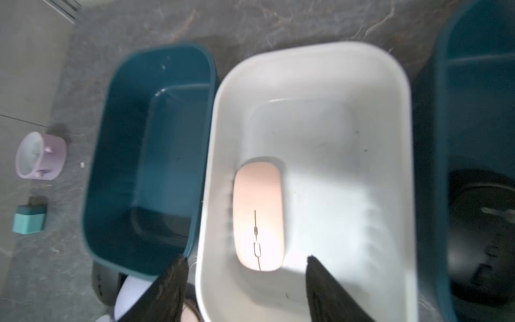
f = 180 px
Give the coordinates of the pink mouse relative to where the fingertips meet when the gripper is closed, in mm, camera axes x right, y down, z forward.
[11, 1, 89]
